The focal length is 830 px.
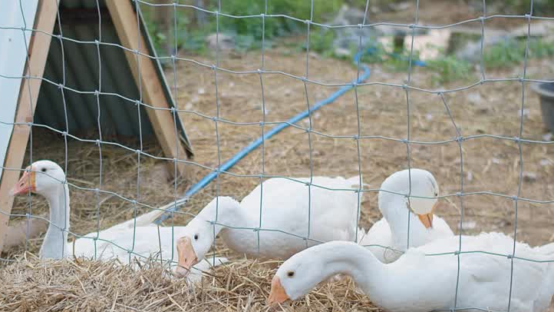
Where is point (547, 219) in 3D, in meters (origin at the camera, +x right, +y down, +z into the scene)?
(1.73, 0.41, 5.45)

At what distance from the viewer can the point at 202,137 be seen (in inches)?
258

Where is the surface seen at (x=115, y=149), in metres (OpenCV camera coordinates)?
(-1.16, -0.05, 5.91)

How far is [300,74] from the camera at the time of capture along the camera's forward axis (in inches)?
347

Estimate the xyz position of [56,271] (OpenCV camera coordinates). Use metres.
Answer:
(-0.76, 0.40, 2.80)

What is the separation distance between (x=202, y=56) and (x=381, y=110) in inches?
93.7

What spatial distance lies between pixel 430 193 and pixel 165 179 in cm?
228

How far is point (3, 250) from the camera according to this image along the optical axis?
4.45 metres

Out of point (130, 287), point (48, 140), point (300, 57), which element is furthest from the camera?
point (300, 57)

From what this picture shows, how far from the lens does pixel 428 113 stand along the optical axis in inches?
305

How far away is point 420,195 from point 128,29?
203 cm

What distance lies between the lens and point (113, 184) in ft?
17.8

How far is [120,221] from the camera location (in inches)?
196

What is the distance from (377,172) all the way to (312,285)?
3.38 m

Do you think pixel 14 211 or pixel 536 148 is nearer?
pixel 14 211

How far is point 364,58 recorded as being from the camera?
9.43 m

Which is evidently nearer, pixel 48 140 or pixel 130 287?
pixel 130 287

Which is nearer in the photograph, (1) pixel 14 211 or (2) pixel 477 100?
(1) pixel 14 211

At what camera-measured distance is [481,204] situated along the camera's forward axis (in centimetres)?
573

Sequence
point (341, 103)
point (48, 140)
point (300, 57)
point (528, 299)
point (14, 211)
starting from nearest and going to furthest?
point (528, 299)
point (14, 211)
point (48, 140)
point (341, 103)
point (300, 57)

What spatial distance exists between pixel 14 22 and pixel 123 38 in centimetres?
78

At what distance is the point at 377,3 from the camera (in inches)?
502

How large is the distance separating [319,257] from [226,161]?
3.22 metres
